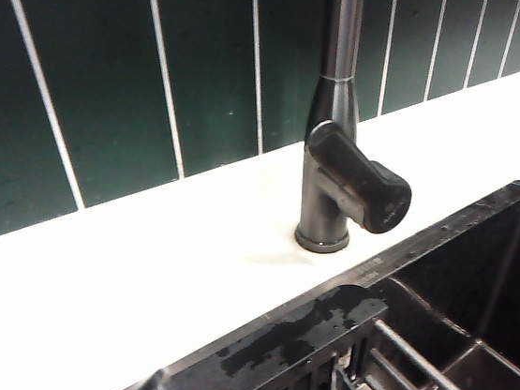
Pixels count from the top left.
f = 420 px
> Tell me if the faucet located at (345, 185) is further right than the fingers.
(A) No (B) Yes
B
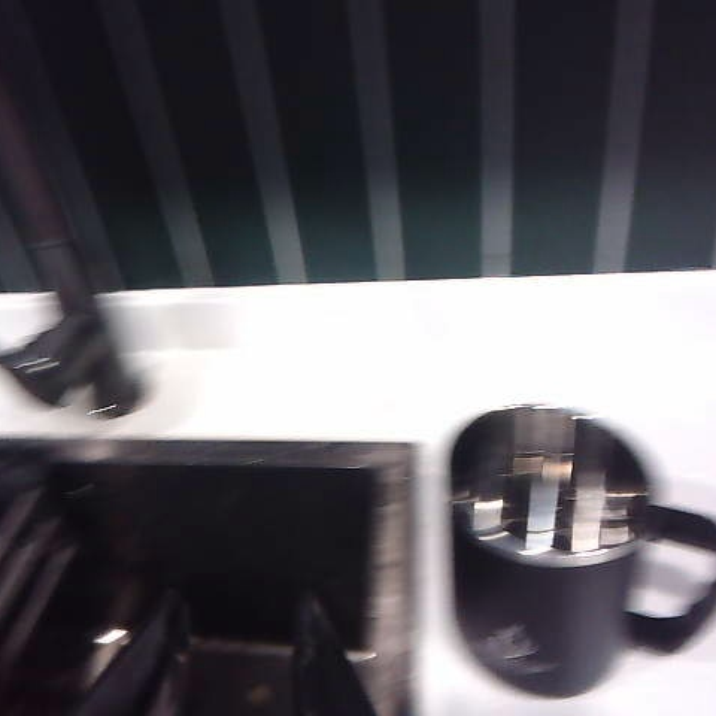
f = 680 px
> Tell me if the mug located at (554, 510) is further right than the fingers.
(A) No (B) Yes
B
